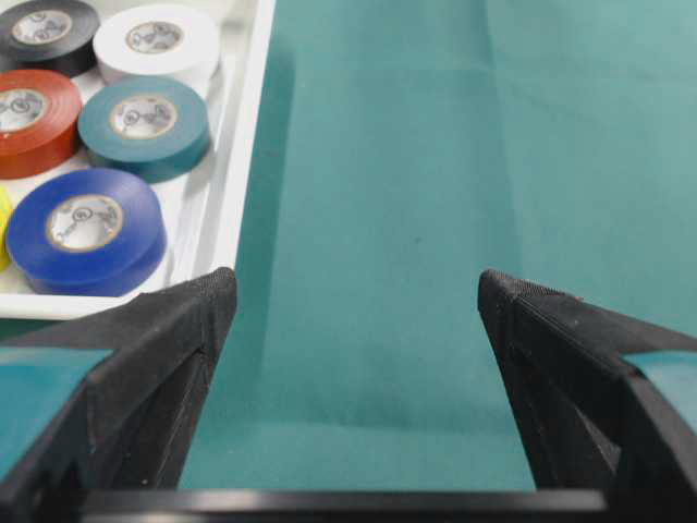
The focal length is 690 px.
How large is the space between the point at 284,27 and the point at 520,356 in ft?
1.315

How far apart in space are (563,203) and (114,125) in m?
0.258

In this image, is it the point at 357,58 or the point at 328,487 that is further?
the point at 357,58

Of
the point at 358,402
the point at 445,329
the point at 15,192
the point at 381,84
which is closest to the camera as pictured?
the point at 358,402

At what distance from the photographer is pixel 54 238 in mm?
340

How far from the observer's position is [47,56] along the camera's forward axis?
0.427 meters

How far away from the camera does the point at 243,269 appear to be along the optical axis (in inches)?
14.11

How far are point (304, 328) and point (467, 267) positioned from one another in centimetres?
9.3

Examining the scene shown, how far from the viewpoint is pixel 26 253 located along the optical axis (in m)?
0.332

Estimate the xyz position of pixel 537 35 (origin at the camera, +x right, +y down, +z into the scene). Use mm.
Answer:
(143, -158, 493)

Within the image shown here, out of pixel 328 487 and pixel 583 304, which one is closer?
pixel 583 304

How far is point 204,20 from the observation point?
0.454 metres

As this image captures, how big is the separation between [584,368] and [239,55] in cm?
40.2

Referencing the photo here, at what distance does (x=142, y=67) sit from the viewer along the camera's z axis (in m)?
0.421

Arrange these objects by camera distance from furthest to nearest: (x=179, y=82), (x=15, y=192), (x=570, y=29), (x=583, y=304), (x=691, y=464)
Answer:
1. (x=570, y=29)
2. (x=179, y=82)
3. (x=15, y=192)
4. (x=583, y=304)
5. (x=691, y=464)

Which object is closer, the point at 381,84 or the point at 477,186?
the point at 477,186

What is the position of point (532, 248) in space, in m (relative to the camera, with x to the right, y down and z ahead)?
(0.105, -0.004, 0.373)

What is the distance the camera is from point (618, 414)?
0.094 meters

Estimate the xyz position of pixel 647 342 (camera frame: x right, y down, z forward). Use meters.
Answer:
(0.048, 0.013, 0.106)

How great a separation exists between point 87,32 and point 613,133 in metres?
0.340

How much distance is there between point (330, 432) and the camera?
30.6cm

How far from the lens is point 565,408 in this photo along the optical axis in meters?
0.132

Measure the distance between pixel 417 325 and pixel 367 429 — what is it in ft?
0.199
